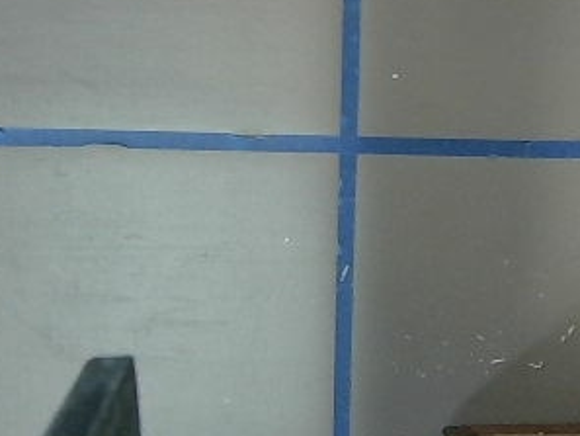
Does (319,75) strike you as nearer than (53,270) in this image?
Yes

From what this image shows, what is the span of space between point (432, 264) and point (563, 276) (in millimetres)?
74

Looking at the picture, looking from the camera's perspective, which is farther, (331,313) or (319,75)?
(331,313)

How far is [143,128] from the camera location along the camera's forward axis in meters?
0.50

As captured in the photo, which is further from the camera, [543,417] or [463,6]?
[543,417]

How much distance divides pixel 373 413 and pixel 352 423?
14 millimetres

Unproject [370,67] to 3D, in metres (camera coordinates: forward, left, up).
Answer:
(0.484, -0.043, 0.081)

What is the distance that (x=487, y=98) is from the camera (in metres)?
0.48

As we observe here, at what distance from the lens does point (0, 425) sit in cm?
55.0

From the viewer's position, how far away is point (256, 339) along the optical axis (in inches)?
20.81

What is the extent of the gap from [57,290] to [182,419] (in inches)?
4.07

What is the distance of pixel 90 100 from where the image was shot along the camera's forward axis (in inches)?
19.55

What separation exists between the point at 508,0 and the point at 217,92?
0.535 feet

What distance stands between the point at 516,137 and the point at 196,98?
17.5cm

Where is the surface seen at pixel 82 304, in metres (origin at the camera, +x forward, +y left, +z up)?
(0.528, 0.116, -0.048)

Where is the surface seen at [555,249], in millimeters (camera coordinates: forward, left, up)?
(506, -148, -18)

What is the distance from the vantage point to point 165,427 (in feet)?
1.79

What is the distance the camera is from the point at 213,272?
51.9 centimetres

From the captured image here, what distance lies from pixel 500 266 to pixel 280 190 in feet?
0.43

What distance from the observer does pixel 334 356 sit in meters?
0.53

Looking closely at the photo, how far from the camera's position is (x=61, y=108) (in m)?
0.50
